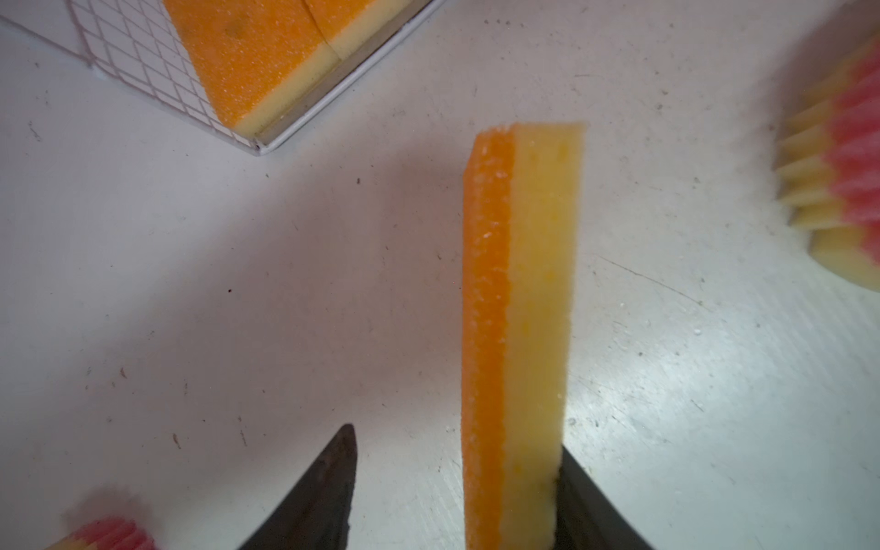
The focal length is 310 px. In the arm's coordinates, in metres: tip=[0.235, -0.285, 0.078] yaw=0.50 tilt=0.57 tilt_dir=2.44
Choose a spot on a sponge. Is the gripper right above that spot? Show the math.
Sponge: at (261, 54)
Spot straight below the gripper: (469, 382)
Offset right in the image ≈ -0.099 m
Offset up in the image ≈ 0.158 m
Image right, in the arm's axes = (cos(yaw), sin(yaw)) = (cos(0.50), sin(0.50)) = (0.878, 0.479)
Image up, in the arm's axes = (-sin(yaw), cos(yaw)) = (-0.479, 0.878)
Move = offset right × image right + offset up × image up = -0.099 × (0.878, 0.479) + 0.158 × (-0.479, 0.878) = (-0.163, 0.091) m
Goal = tip + move = (0.235, -0.285) + (-0.163, 0.091) = (0.072, -0.194) m
Distance to move = √((-0.163)² + 0.091²) = 0.187 m
Lined up (within 0.02 m)? 0.187 ≥ 0.02, so no
